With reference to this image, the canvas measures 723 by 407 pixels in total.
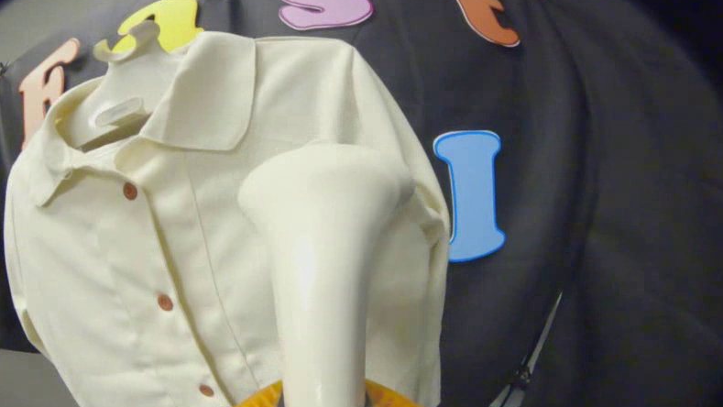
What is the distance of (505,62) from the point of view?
54.4cm

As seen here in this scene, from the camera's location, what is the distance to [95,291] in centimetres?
16.5

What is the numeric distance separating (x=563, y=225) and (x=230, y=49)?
72.4 cm

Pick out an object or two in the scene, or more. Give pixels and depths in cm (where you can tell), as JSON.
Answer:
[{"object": "grey panel", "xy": [19, 400]}, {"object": "cream short-sleeved shirt", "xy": [167, 254], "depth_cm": 17.8}, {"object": "cream garment steamer", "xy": [322, 281], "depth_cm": 10.4}, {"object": "pale hanger", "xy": [125, 83]}]

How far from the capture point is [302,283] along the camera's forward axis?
4.11 inches

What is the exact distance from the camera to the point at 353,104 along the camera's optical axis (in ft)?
0.69

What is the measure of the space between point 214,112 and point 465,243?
1.812ft

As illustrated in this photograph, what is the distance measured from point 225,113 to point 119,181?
0.10 m

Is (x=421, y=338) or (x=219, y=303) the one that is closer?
(x=219, y=303)

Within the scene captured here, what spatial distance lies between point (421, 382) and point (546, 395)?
887mm

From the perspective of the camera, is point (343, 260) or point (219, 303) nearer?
point (343, 260)

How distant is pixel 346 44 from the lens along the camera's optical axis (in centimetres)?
23.0

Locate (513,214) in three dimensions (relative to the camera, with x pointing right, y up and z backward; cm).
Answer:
(33.3, -1.4, -60.0)

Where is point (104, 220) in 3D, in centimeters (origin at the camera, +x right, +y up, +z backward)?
(-19.4, -0.3, -16.7)

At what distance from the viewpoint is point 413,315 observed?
0.713 feet

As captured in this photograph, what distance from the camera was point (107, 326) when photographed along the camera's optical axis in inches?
6.51

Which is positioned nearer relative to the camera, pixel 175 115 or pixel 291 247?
pixel 291 247

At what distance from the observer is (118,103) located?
0.17m
